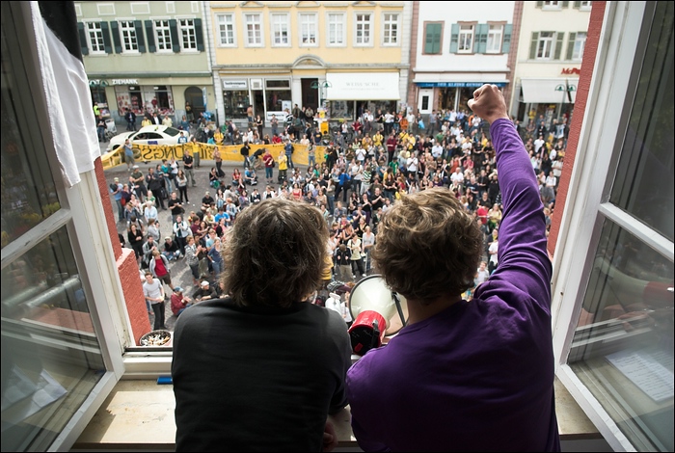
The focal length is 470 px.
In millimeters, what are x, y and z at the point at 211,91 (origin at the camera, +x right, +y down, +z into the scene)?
(-4403, -4741, 16562)

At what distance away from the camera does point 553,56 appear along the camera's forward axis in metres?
15.4

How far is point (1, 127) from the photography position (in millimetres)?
1044

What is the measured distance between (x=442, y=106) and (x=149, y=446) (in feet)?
52.7

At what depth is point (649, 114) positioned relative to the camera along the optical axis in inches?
42.5

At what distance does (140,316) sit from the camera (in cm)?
220

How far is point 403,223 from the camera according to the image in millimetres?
943

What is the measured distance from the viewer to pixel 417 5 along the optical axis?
15102 mm

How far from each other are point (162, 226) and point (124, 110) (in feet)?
31.9

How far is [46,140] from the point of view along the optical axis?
1.19 m

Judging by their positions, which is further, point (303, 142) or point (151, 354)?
point (303, 142)

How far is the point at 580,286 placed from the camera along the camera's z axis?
1.37 metres

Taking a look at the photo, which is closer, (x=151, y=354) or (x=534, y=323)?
(x=534, y=323)

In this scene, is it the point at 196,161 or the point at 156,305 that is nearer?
the point at 156,305

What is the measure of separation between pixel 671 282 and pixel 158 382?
149 cm

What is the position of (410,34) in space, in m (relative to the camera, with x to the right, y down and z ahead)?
(2.38, -6.30, 15.49)

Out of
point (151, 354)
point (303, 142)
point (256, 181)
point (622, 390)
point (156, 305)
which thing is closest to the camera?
point (622, 390)

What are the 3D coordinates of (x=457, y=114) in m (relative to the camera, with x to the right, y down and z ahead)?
(3.63, -3.40, 14.33)

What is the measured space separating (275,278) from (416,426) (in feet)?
1.33

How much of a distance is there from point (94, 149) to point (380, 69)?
15.4 meters

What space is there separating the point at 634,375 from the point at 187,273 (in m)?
6.57

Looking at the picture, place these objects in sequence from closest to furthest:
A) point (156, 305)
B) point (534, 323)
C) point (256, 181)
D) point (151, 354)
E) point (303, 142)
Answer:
point (534, 323) → point (151, 354) → point (156, 305) → point (256, 181) → point (303, 142)

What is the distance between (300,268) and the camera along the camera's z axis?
40.2 inches
